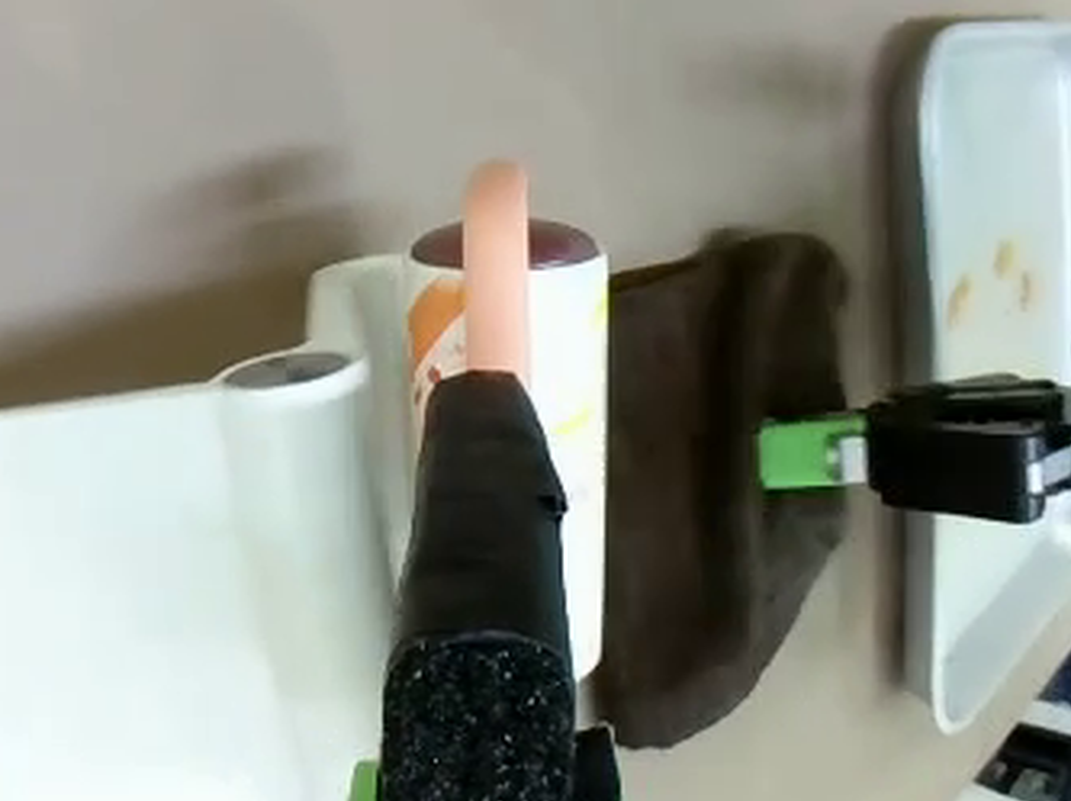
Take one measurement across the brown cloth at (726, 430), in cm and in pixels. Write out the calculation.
Actual size: about 18.0 cm
Edges: (712, 723), (737, 231)
Size in pixels = sqrt((737 - 712)^2 + (723 - 231)^2) = 493 px
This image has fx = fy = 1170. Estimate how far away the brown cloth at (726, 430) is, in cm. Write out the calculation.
Distance from the camera = focal length * actual size / size in pixels = 1170 * 18.0 / 493 = 42.7 cm
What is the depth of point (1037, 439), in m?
0.307
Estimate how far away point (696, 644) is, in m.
0.402
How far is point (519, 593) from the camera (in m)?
0.114
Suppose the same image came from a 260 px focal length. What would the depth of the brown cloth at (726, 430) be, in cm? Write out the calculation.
Distance from the camera = focal length * actual size / size in pixels = 260 * 18.0 / 493 = 9.5 cm
